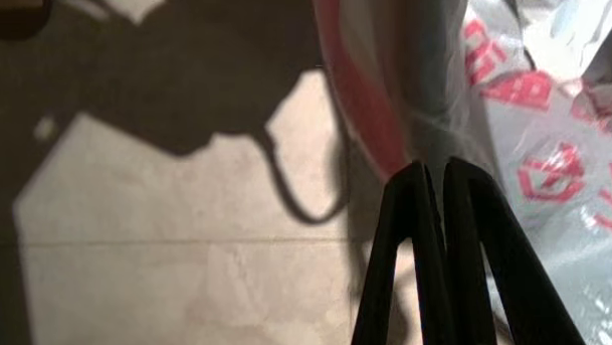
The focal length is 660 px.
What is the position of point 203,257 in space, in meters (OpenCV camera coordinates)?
(-0.081, 0.069, 0.537)

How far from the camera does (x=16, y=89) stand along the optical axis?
49.1cm

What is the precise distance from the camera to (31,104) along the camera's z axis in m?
0.495

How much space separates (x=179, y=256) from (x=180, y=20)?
187 mm

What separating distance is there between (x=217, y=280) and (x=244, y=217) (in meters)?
0.063

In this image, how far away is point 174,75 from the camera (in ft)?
1.565

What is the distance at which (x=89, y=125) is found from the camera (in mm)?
497

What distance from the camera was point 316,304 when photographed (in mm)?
548

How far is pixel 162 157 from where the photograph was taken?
1.651 ft

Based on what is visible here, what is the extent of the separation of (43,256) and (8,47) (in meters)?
0.166

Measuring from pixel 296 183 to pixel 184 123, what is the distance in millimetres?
93

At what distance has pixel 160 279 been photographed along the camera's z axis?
0.546 m

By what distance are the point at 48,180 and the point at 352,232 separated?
0.232 metres

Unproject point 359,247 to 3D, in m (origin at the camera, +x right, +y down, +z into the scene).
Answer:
(0.043, 0.061, 0.524)

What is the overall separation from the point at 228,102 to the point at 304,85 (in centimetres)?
5.6

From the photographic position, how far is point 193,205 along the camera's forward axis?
51.8cm

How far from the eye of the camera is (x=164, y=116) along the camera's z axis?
489 mm

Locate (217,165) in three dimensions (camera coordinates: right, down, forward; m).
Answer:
(-0.064, -0.005, 0.502)
